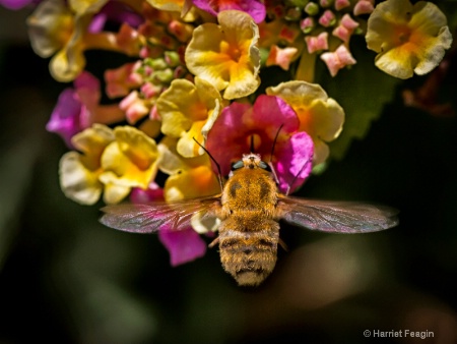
Question: please estimate depth for the pink flower @ (263, 138)
Report lengths in cm. A rough figure will do.
Answer: Its depth is about 10 cm.

